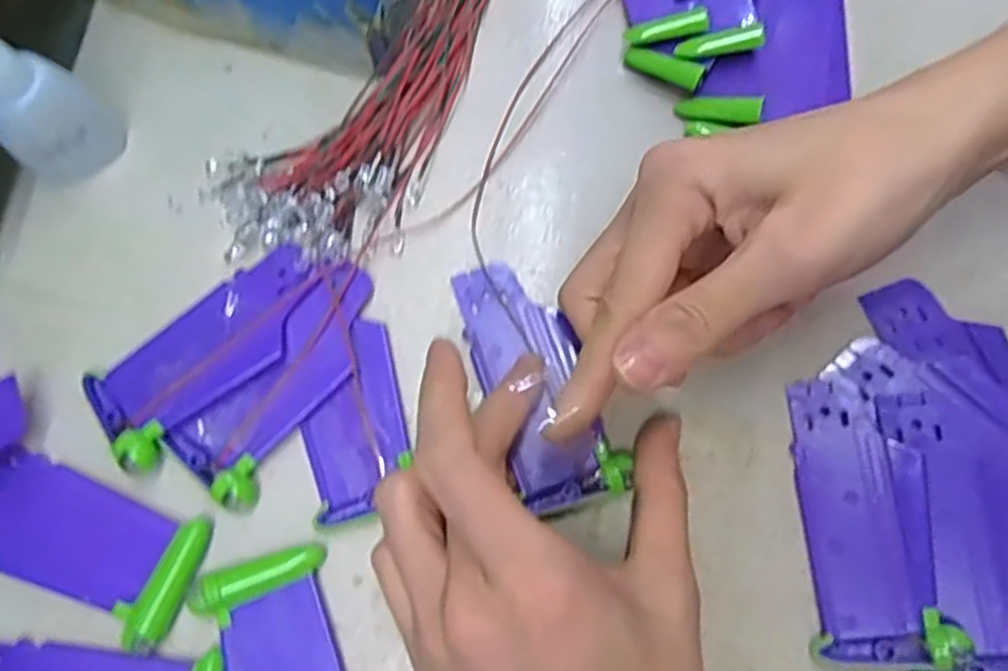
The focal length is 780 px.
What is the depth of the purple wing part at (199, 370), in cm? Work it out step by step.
Edge pixels: (100, 425), (317, 272)
Actual size ≈ 9.3 cm
Apparent size = √((317 - 100)² + (425 - 272)²) = 266 px
Distance from the camera = focal length · actual size / apparent size = 780 · 9.3 / 266 = 27.3 cm
